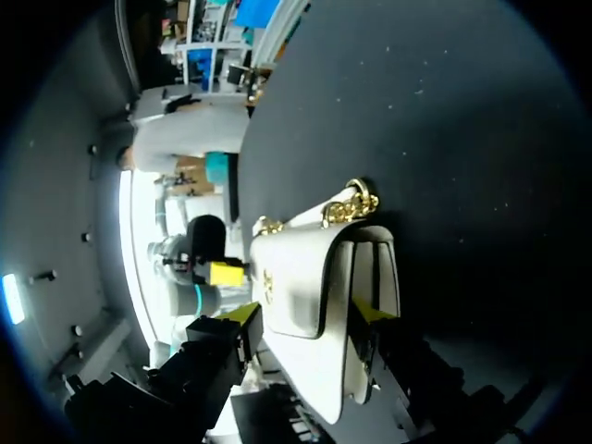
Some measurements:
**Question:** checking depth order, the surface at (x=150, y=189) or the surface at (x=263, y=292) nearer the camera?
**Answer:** The surface at (x=263, y=292) is nearer.

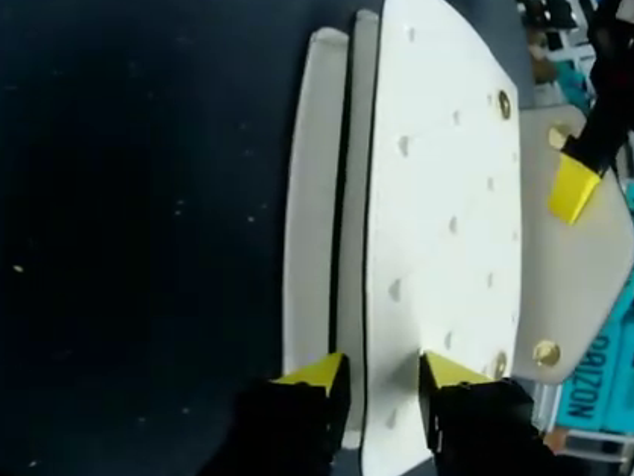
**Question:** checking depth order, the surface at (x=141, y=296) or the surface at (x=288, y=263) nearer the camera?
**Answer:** The surface at (x=141, y=296) is nearer.

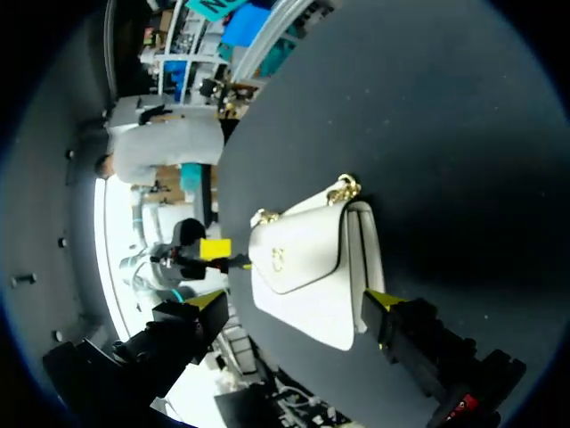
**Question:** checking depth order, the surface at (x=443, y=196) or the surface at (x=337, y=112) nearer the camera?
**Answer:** The surface at (x=443, y=196) is nearer.

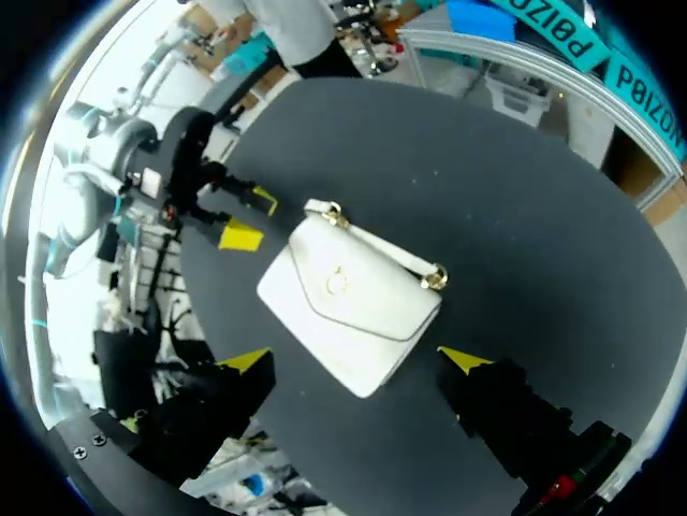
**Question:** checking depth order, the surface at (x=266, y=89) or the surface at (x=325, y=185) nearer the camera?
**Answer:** The surface at (x=325, y=185) is nearer.

